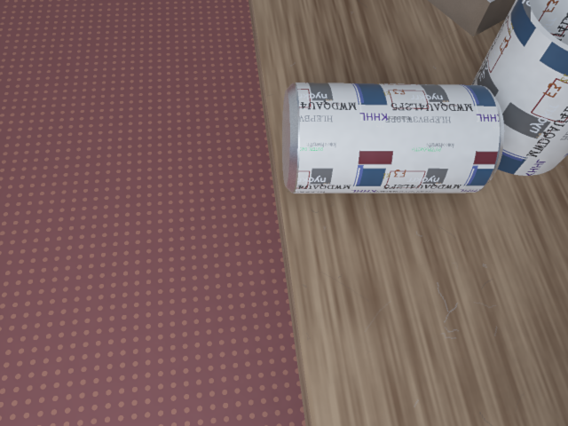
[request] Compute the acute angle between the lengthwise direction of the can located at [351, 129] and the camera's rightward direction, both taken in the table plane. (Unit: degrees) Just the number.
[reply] 3
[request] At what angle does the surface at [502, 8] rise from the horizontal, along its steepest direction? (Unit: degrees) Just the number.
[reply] 90
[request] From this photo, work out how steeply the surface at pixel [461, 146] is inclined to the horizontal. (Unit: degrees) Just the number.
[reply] 44
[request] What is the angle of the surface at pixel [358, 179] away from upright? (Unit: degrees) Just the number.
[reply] 7
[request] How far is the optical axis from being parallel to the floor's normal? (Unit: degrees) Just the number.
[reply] 30
